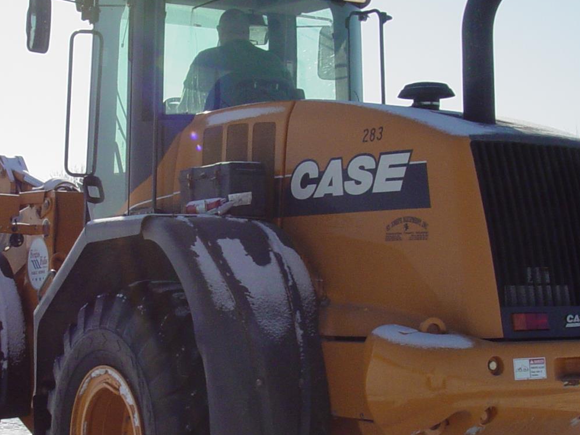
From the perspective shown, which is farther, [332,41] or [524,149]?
[332,41]

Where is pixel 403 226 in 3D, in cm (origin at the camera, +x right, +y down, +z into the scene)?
(44, 4, 410)

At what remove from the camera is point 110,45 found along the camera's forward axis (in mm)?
5581

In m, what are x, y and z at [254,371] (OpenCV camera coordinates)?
(-0.13, 0.56, 3.82)

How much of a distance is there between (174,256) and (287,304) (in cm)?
47

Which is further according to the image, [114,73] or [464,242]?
[114,73]

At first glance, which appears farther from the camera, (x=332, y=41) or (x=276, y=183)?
(x=332, y=41)

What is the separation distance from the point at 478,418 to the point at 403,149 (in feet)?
3.60

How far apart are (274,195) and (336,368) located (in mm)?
981

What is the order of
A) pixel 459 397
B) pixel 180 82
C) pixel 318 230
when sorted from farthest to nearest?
pixel 180 82 > pixel 318 230 > pixel 459 397

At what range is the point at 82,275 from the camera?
4.85 m

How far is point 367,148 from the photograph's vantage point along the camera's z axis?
4.31 metres

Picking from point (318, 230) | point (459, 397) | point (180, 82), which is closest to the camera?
point (459, 397)

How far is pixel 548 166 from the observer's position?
13.9ft

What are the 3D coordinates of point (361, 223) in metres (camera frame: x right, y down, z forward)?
(0.29, 0.02, 4.26)

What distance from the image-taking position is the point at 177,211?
5.06 metres

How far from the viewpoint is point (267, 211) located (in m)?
4.68

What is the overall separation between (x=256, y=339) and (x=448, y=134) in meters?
1.08

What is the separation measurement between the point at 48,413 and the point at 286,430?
1.83 meters

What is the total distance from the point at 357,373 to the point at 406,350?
0.31 metres

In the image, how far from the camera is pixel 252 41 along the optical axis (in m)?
5.44

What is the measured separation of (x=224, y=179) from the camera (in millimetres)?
4633

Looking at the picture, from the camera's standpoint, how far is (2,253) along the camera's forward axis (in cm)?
639
